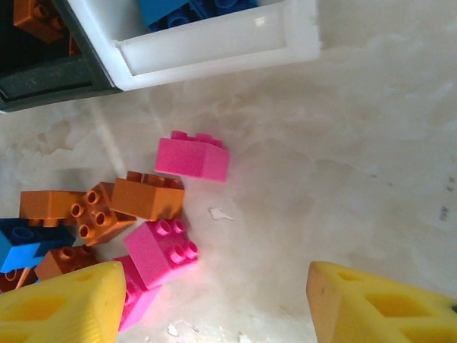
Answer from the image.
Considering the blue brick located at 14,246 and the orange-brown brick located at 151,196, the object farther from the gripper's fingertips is the blue brick.
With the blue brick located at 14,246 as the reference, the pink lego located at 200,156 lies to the right in the picture.
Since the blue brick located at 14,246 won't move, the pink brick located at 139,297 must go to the left in the image to meet it.
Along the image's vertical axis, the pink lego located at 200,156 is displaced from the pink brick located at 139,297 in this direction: up.
